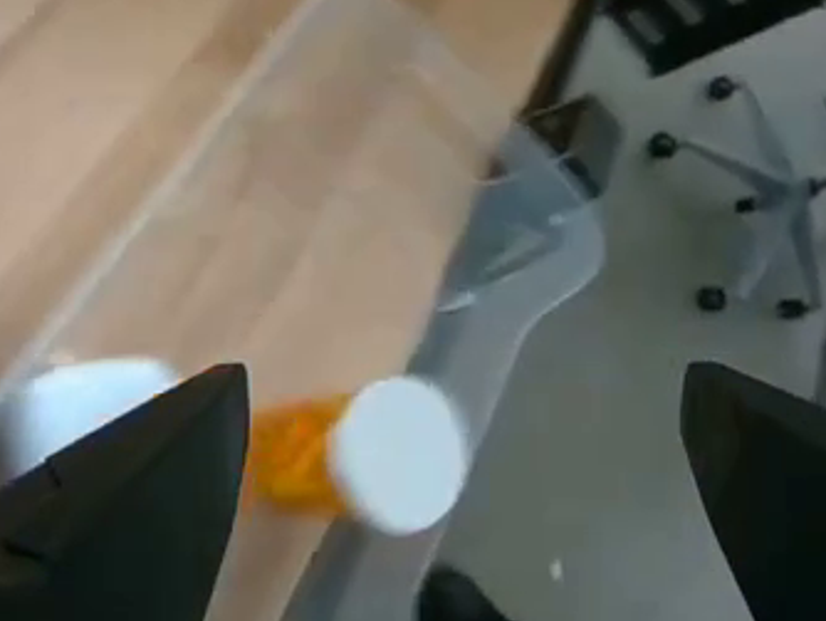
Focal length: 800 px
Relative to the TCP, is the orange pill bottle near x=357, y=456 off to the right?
no
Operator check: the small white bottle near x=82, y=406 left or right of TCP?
left
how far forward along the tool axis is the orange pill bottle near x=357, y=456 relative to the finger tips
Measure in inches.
3.6
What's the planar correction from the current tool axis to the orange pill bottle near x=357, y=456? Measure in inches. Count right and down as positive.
[-0.9, 2.9]
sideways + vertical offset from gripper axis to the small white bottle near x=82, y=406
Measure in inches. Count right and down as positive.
[-3.3, 1.7]
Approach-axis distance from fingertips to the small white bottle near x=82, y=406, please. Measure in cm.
6.8
